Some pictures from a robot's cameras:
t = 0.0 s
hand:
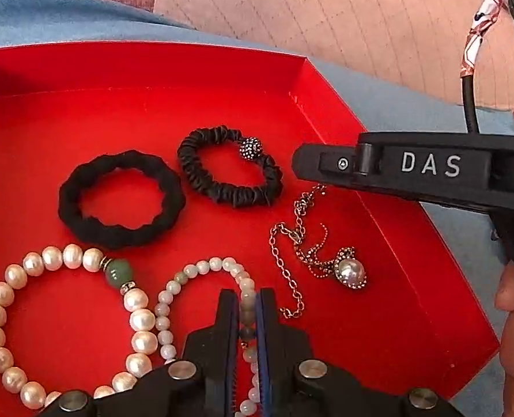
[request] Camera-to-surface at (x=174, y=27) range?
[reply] 12.3 in.
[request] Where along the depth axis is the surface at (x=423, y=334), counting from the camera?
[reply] 6.7 in.
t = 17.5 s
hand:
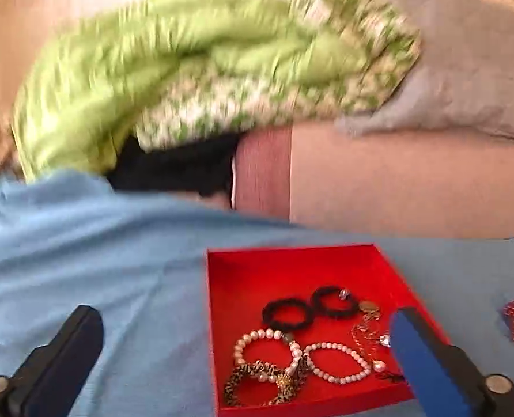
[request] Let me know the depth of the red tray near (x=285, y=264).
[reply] 18.4 in.
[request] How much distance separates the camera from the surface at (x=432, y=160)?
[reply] 23.3 in.
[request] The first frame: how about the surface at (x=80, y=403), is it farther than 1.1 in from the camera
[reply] Yes.
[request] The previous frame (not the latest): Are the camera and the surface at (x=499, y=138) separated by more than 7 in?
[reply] No.
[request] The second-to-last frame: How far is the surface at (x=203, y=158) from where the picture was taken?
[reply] 7.6 in.
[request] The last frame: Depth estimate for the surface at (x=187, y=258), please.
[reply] 18.6 in.
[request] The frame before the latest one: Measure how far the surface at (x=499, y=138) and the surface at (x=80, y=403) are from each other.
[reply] 4.6 in.
